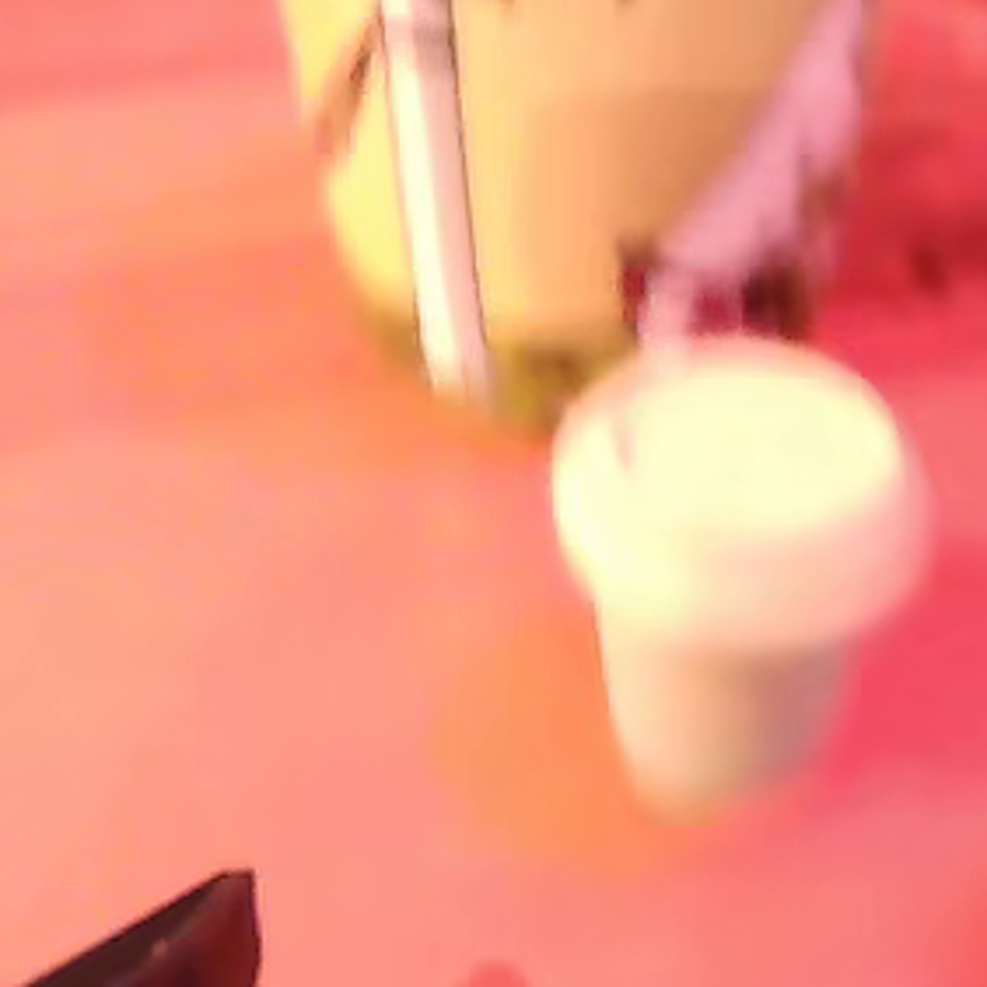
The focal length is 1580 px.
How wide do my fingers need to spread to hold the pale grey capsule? approx. 35 mm
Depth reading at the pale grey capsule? approx. 144 mm
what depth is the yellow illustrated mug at approx. 166 mm
